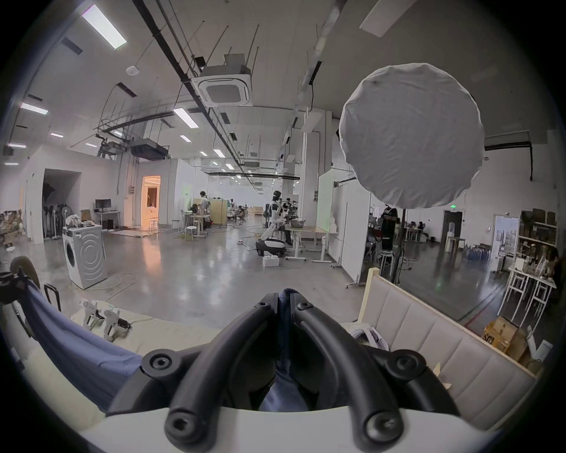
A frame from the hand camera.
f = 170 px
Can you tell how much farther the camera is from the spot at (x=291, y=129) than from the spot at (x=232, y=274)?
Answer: 3.42 m.
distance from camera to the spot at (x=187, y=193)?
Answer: 6.44 m.
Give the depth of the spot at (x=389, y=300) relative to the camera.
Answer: 0.70 m.
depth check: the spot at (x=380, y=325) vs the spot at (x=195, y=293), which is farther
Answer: The spot at (x=195, y=293).
